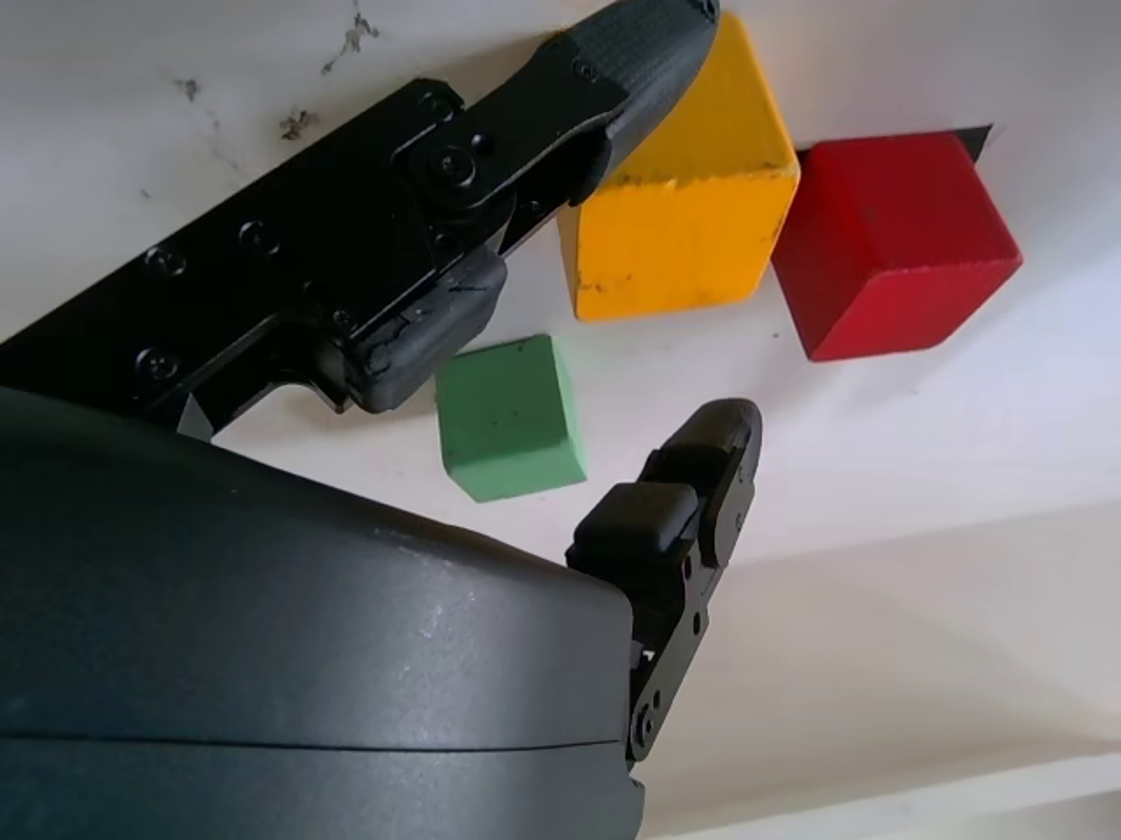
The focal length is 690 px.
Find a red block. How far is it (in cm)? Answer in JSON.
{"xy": [897, 244], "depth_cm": 18.8}
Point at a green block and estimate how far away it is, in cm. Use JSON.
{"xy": [512, 445], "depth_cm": 25.6}
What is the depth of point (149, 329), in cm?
7.2
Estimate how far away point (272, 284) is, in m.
0.077
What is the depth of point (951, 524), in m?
0.679
